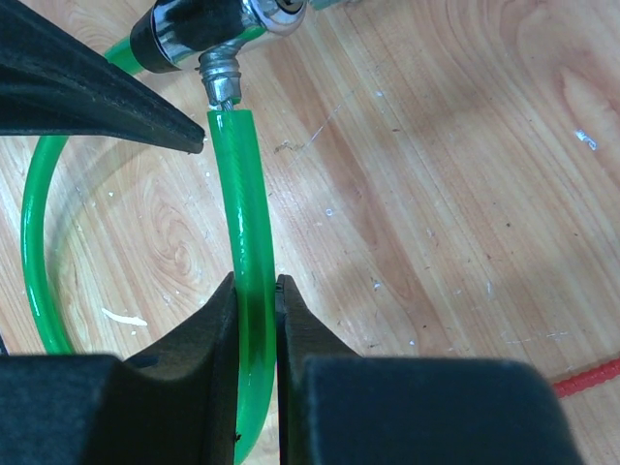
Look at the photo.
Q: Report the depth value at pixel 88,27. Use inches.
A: 9.0
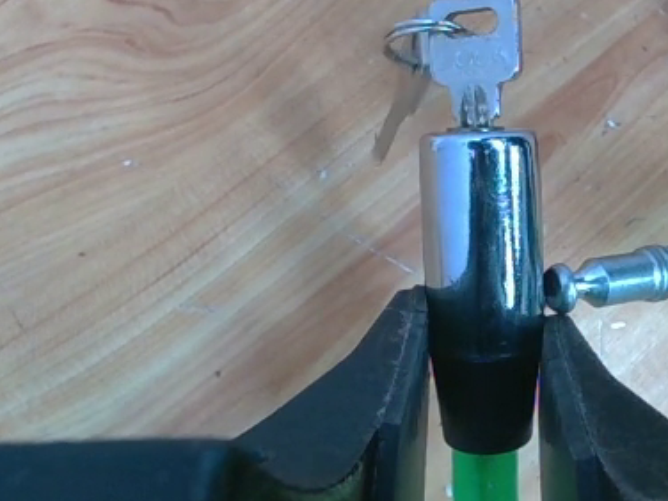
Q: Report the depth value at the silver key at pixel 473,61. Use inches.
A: 5.3
